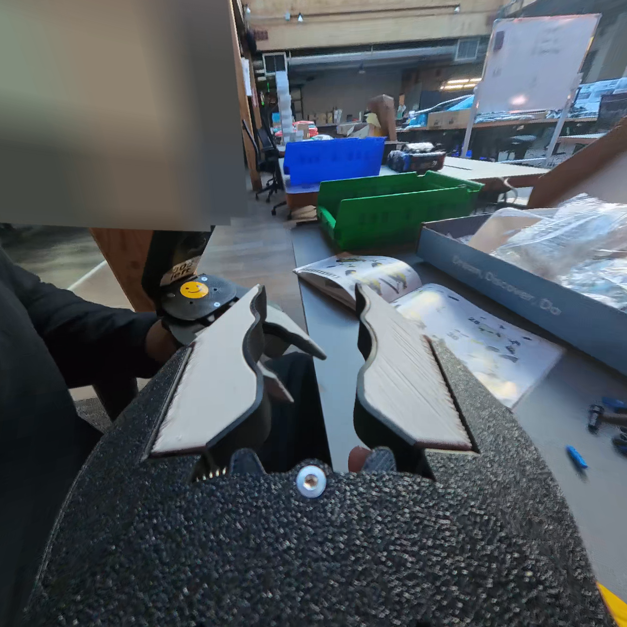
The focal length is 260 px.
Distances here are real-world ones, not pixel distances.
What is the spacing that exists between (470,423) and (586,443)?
0.759ft

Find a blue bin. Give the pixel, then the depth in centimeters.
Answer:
[332, 159], 75.2 centimeters

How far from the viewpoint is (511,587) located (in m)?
0.040

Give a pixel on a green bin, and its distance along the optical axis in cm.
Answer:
(390,207), 49.6 cm

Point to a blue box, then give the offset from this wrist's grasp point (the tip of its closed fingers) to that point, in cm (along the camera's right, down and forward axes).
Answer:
(508, 292), offset (24.3, -1.3, 17.4)

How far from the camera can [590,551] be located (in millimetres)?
155

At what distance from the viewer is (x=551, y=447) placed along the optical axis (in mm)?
204

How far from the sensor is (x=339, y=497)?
0.049 meters

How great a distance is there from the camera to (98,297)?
6.291 feet

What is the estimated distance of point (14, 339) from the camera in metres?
0.204

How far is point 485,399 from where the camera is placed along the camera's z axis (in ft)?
0.241

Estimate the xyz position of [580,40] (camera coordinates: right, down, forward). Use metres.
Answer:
(2.227, -2.278, 2.191)

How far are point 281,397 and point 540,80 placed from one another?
3.625 meters

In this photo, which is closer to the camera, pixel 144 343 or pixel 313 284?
pixel 144 343

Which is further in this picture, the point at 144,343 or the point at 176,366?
the point at 144,343

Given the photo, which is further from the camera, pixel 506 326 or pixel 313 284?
pixel 313 284

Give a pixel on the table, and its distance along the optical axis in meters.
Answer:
(339, 373), 0.278 meters

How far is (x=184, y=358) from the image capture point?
8.7 centimetres

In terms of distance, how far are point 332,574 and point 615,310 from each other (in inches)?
13.26

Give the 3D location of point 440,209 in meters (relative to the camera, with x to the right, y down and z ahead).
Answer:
(0.250, -0.204, 0.517)
